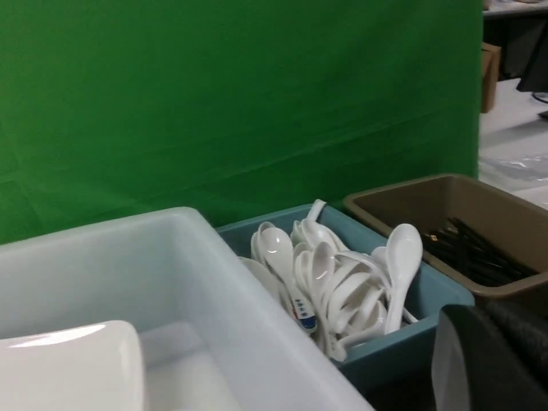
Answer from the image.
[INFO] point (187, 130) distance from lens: 65.9 cm
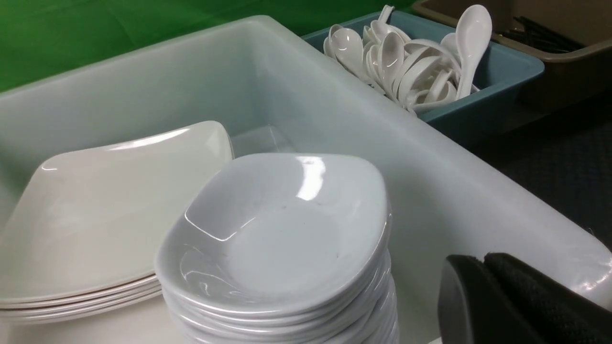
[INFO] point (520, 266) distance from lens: 10.4 cm
